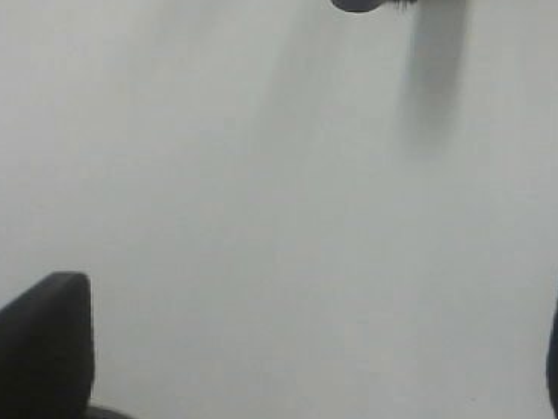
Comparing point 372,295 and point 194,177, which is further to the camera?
point 194,177

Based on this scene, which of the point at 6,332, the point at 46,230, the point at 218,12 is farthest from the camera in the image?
the point at 218,12

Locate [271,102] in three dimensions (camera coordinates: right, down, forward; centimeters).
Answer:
(-0.5, -6.2, 43.4)

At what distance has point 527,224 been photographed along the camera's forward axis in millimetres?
380

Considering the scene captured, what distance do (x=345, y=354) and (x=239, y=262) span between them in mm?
70

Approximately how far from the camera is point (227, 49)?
0.459m

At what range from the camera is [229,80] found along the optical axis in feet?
1.460

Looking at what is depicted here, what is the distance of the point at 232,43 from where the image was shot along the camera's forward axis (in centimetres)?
46.2

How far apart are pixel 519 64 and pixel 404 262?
152mm

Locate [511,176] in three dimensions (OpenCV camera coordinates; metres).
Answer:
(0.123, -0.017, 0.395)

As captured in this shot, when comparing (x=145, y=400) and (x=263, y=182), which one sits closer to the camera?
(x=145, y=400)

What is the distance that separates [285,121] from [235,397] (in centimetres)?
15.5

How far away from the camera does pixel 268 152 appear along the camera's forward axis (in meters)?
0.415

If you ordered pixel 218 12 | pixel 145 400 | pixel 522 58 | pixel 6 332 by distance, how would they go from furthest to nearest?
pixel 218 12 → pixel 522 58 → pixel 145 400 → pixel 6 332

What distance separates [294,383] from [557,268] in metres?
0.138

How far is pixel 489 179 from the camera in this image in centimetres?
39.6

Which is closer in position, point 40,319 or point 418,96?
point 40,319

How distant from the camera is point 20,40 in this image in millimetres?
475

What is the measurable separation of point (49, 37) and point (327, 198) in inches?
8.35

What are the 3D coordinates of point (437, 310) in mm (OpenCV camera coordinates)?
(75, 47, 360)

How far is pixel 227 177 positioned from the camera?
408 millimetres

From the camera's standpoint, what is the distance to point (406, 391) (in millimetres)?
342

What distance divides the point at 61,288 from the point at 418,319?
26.8 centimetres
